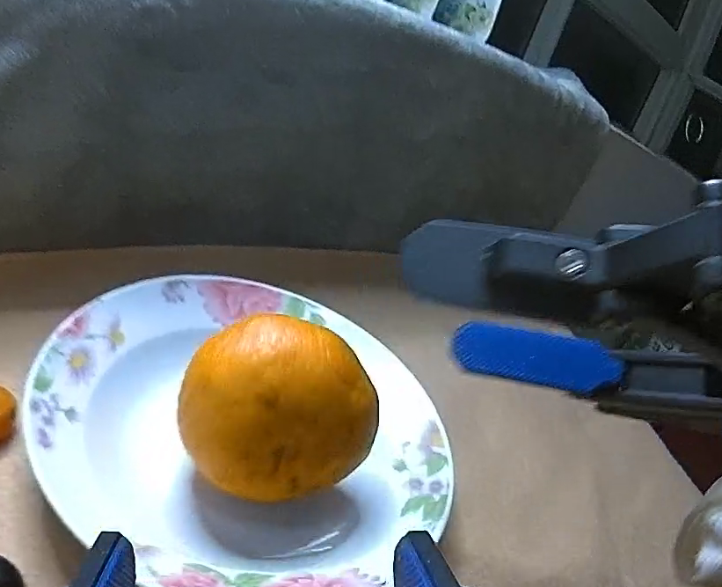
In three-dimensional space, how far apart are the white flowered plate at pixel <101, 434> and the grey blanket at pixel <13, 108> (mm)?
154 mm
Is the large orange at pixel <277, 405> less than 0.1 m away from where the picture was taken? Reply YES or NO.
NO
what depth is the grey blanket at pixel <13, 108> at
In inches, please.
7.9 in
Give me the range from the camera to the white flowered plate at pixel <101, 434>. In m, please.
0.187 m
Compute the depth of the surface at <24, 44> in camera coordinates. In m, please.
0.190 m
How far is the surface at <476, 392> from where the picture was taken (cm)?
32.6 cm
